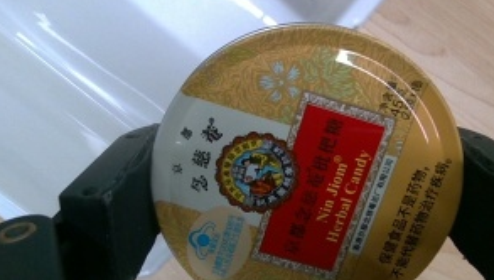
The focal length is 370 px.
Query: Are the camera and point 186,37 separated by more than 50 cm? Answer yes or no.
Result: no
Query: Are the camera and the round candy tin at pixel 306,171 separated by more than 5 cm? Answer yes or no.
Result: yes
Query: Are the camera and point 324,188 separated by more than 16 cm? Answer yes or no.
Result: no
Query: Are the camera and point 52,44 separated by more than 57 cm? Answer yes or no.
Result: no
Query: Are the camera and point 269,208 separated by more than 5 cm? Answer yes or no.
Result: yes
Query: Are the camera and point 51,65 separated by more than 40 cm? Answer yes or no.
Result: no
